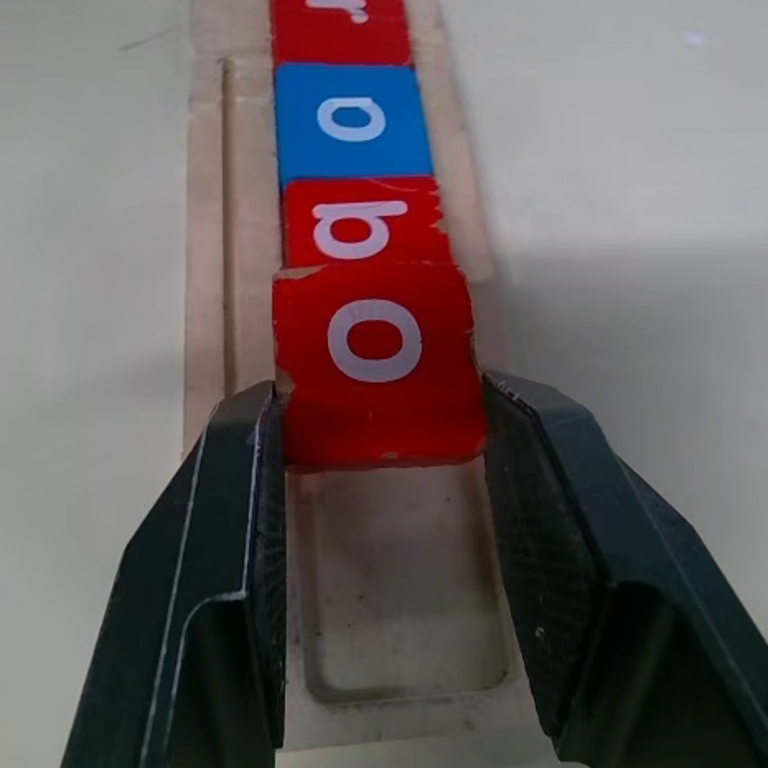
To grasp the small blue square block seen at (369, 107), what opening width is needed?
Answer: ~0.032 meters
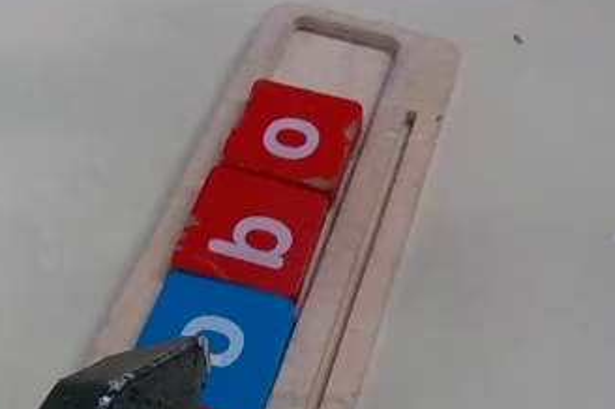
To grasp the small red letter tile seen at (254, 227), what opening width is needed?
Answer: ~0.031 meters
